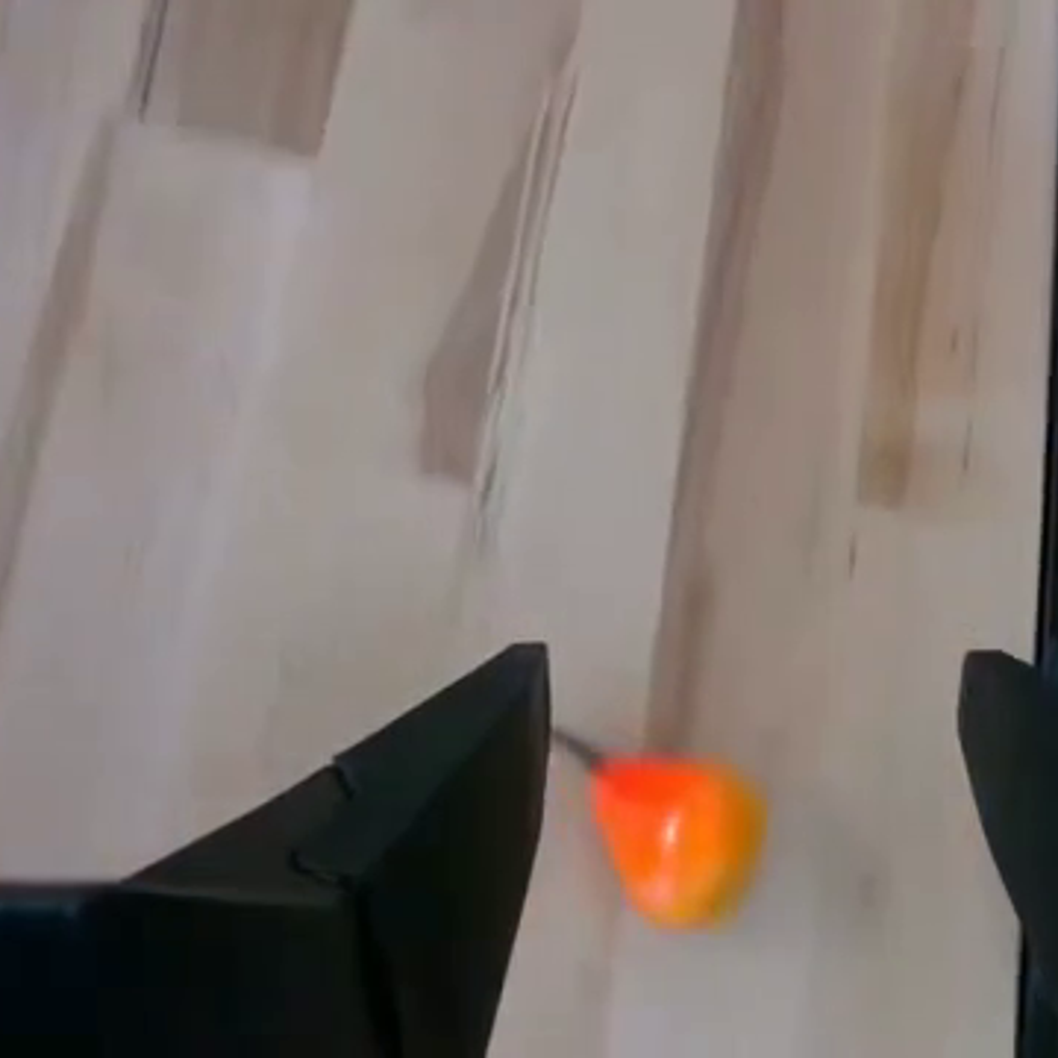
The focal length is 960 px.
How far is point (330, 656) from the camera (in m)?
0.192
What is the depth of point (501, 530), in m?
0.206
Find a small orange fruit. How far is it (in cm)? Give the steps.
Pixel: (677, 839)
Edges: (632, 906), (665, 757)
Size in the image = √((665 − 632)² + (906 − 757)²) = 153 px
Actual size ≈ 2.9 cm
Distance from the camera = focal length × actual size ÷ size in the image = 960 × 2.9 ÷ 153 = 18.2 cm
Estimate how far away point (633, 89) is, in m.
0.231
